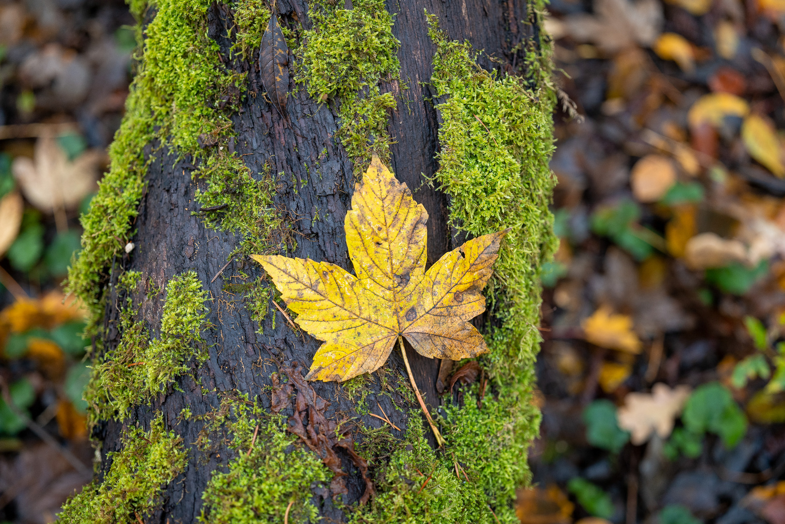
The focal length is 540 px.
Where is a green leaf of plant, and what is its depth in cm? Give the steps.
Position in the image: (604, 427)
Edge pixels: (592, 402), (618, 451)
Span in the image = sqrt((618 - 592)**2 + (451 - 402)**2) = 55 px
Actual span ~ 4.9 cm
Distance from the camera = focal length * actual span / span in the image = 540 * 4.9 / 55 = 48.1 cm
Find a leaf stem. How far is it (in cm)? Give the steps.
Position in the image: (420, 398)
Edge pixels: (398, 335), (440, 446)
Span in the image = sqrt((440 - 398)**2 + (446 - 335)**2) = 119 px
Actual span ~ 5.5 cm
Distance from the camera = focal length * actual span / span in the image = 540 * 5.5 / 119 = 25.0 cm
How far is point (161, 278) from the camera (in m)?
0.255
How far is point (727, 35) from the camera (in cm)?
59.4
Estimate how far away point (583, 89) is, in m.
0.585
